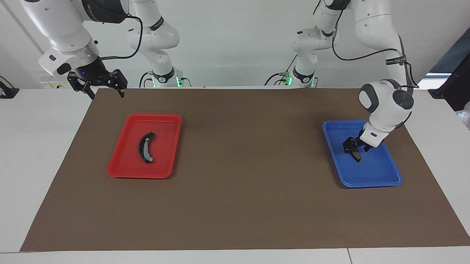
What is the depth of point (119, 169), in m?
0.945
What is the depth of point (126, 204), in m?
0.867
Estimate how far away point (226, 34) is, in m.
1.640
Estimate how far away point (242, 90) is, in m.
1.246
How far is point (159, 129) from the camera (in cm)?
107.5
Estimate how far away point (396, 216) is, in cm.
86.0
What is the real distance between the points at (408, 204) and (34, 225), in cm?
141.0
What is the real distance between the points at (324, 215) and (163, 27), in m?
1.075
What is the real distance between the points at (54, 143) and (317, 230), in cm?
117.8
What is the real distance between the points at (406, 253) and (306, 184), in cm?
39.5
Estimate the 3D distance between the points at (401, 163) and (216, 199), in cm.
82.4
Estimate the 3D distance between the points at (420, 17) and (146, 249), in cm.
220.7
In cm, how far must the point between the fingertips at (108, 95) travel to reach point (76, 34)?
25.0
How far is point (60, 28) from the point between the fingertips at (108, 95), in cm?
27.8
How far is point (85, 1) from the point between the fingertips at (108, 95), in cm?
29.5
